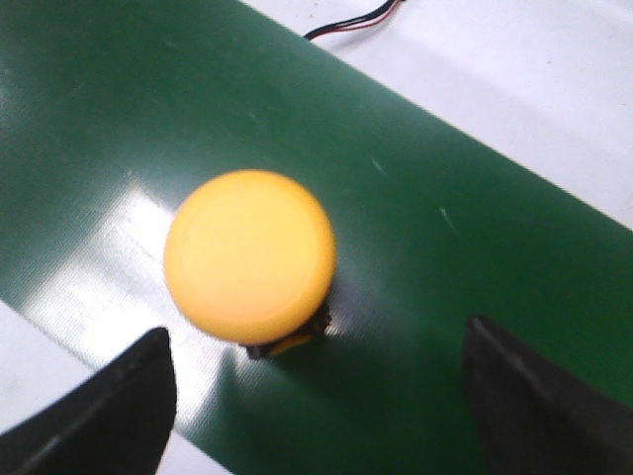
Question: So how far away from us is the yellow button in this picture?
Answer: It's roughly 4.3 in from the lens.

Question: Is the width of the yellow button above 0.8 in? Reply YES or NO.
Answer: YES

